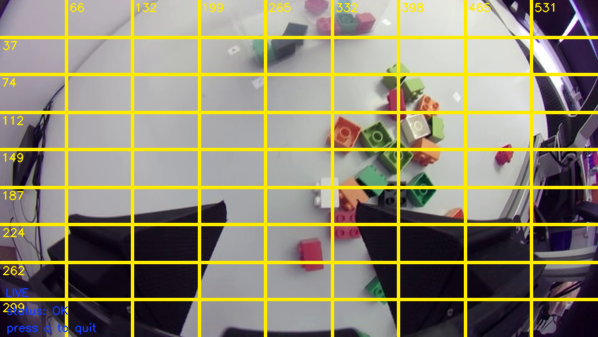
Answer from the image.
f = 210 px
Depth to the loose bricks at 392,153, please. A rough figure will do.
9 in
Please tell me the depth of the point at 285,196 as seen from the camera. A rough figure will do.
10 in
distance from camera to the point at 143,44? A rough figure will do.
13 in
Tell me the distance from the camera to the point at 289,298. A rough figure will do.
8 in
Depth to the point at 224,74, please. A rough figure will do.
12 in
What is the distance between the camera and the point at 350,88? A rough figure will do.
11 in
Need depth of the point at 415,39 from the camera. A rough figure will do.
12 in
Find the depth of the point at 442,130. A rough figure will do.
9 in
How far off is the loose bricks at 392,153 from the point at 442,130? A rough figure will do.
3 in
